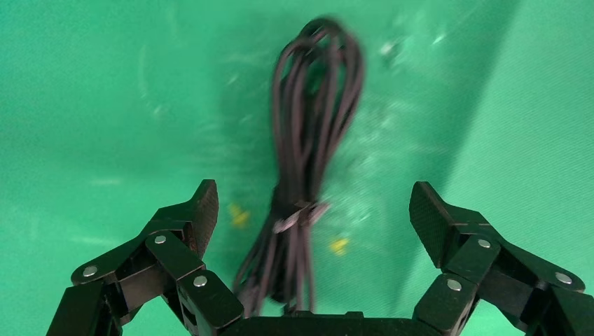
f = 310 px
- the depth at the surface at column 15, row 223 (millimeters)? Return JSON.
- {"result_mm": 199}
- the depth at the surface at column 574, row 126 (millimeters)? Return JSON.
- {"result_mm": 168}
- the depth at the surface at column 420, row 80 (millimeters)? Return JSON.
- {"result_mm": 167}
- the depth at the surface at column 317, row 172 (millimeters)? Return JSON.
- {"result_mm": 166}
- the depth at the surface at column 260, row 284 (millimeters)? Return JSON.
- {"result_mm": 183}
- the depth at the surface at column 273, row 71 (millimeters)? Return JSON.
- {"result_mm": 170}
